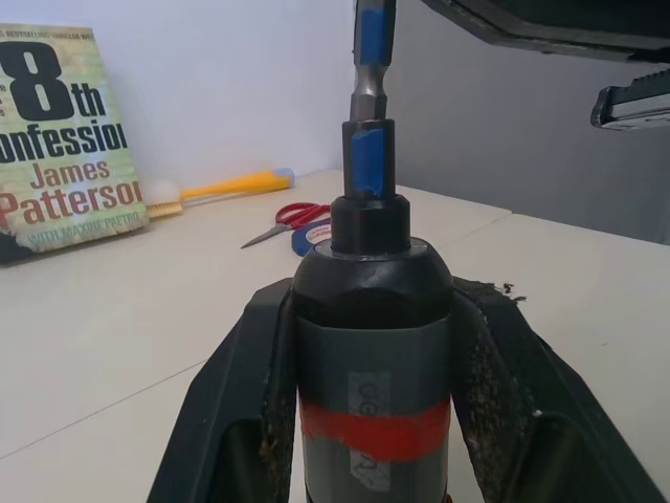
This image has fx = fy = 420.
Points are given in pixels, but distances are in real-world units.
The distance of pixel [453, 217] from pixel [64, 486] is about 18.1 inches.
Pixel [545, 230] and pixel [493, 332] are 18.0 inches apart.
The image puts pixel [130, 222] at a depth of 19.4 inches.
